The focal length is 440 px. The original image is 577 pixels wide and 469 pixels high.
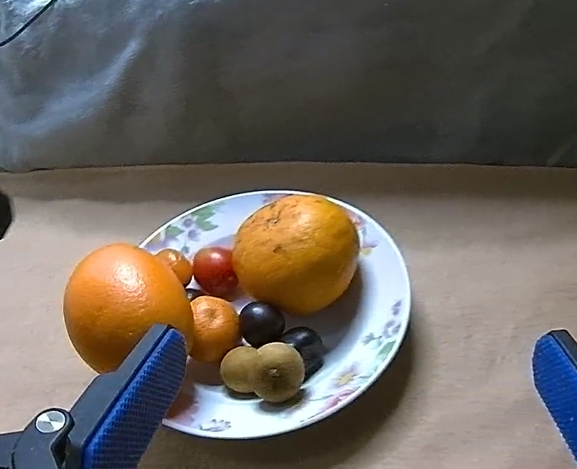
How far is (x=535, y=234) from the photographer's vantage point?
0.28 m

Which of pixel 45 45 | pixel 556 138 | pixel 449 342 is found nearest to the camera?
pixel 449 342

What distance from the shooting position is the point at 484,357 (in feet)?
0.72

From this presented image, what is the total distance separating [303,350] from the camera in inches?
8.69

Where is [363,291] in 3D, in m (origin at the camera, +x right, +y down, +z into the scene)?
(0.043, 0.033, 0.251)

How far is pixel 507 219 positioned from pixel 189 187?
259 millimetres

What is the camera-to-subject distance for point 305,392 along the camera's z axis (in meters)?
0.21

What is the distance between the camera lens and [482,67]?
27.6 cm

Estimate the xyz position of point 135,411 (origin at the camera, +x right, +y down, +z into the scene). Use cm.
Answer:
(-3.6, 4.0, 8.9)

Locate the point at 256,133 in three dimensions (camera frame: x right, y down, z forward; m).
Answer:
(-0.027, -0.080, 0.346)

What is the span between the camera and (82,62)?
13.03 inches

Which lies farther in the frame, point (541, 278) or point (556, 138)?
point (556, 138)

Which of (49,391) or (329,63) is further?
(329,63)

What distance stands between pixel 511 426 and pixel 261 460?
0.413 ft

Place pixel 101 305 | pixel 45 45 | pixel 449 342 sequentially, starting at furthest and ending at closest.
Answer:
pixel 45 45, pixel 449 342, pixel 101 305

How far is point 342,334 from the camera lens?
0.24 metres

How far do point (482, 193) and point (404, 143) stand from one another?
73 mm

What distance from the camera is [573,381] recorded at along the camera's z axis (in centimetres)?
8.1

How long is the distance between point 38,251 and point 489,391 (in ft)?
1.20

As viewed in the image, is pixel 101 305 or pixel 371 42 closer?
pixel 101 305

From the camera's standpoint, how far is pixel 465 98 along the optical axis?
29.6 cm

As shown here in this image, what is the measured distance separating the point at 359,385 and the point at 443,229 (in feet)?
0.48

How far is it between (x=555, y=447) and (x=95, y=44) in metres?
0.42
